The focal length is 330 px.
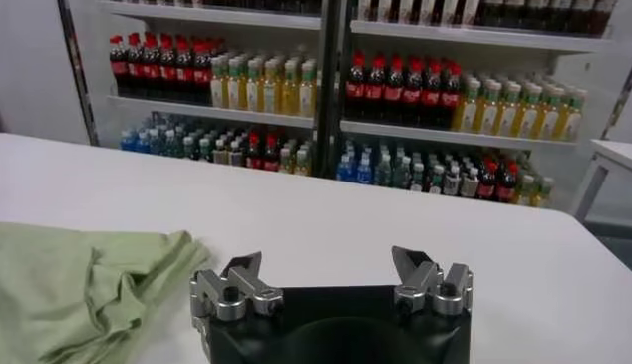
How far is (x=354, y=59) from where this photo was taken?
121.3 centimetres

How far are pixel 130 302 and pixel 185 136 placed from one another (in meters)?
1.29

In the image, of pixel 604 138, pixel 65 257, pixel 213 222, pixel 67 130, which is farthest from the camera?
pixel 67 130

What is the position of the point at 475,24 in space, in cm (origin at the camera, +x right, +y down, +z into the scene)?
(56.7, -55.8, 114.4)

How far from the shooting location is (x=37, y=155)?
0.62 metres

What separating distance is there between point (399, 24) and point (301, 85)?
41.5cm

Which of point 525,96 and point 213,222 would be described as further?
point 525,96

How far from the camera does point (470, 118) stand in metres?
1.23

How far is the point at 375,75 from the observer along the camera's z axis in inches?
48.63

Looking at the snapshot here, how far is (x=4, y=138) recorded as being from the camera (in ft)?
2.22

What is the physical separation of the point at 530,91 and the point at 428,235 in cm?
99.6

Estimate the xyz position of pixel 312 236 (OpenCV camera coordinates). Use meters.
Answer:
(-0.005, 0.077, 0.461)

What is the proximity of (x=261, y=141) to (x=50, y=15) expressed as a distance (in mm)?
1556

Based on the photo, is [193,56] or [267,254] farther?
[193,56]

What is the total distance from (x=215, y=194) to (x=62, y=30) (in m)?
2.09

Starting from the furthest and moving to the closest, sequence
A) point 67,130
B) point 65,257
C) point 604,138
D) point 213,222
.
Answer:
point 67,130 > point 604,138 > point 213,222 > point 65,257

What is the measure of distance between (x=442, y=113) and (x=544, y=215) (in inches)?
30.43

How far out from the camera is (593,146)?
1.06 m

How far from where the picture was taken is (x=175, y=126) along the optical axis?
1.52 m

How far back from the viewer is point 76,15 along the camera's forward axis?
1.20 metres

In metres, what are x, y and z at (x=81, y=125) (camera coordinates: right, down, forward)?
(-1.541, -0.372, 2.147)

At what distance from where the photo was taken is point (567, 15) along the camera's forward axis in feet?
3.57

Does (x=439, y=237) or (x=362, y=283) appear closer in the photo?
(x=362, y=283)
